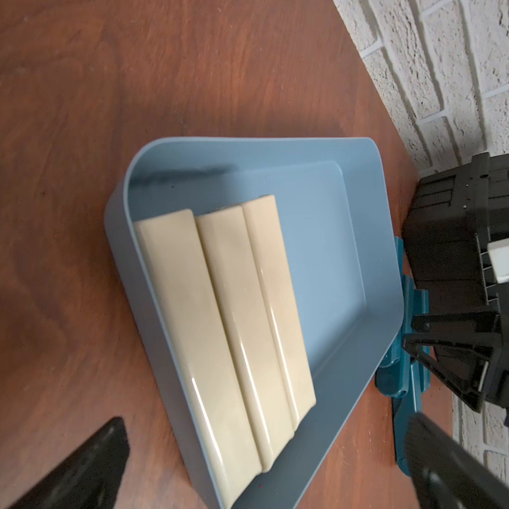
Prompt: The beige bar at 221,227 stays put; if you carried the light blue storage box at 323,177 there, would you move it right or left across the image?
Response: Left

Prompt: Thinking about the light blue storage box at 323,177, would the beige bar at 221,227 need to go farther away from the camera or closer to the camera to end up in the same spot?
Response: Farther

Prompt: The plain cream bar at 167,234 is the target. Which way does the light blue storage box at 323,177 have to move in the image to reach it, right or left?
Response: Left

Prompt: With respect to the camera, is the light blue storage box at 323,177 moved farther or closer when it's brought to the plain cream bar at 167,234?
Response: Closer

